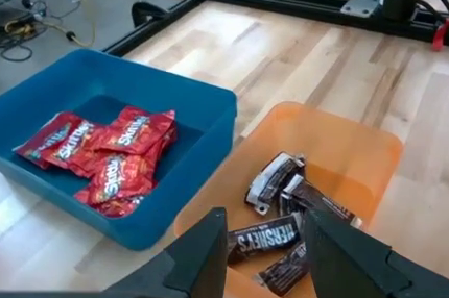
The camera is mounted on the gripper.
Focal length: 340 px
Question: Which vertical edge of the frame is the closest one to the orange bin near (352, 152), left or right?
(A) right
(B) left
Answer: A

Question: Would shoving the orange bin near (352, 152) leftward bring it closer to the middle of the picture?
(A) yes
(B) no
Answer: A

